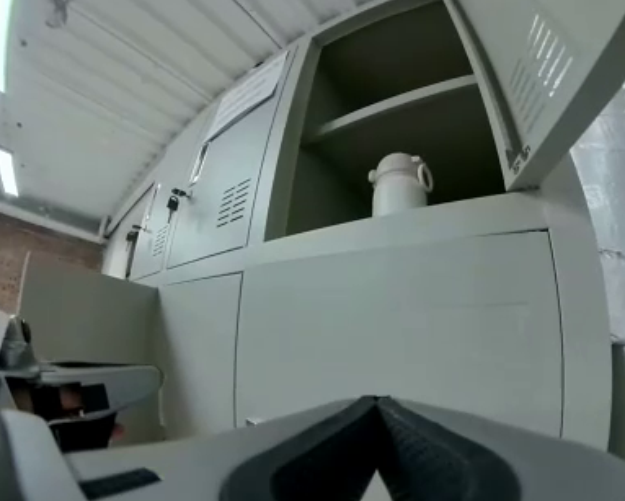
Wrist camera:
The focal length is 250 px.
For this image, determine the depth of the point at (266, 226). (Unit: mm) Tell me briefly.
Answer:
Along the camera's viewing axis, the point at (266, 226) is 287 millimeters out.
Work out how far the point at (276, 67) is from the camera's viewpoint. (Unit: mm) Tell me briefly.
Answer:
Seen from the camera, the point at (276, 67) lies at a depth of 438 millimeters.
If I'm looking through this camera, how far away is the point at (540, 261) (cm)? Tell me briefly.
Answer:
From the lens, the point at (540, 261) is about 10.7 centimeters away.
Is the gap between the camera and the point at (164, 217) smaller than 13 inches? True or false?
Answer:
false
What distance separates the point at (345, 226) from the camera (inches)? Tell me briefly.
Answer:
In camera coordinates, the point at (345, 226) has a depth of 8.3 inches.
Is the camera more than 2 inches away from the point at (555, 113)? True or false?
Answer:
true
